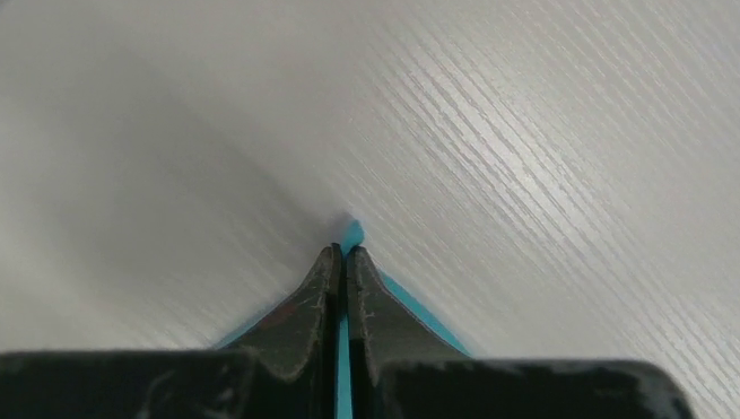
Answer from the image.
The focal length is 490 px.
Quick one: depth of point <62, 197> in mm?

about 143 millimeters

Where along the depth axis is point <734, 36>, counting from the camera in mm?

about 148 millimeters

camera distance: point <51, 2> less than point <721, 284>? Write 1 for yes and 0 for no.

1

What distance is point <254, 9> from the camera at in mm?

about 137 millimeters

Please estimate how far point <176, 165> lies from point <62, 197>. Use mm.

about 36 millimeters

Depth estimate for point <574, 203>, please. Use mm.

about 155 millimeters

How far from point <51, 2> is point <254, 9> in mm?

about 57 millimeters

